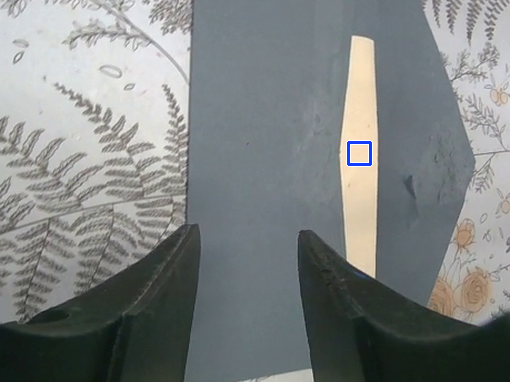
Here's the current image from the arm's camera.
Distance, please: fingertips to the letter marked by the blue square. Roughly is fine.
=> 112 mm.
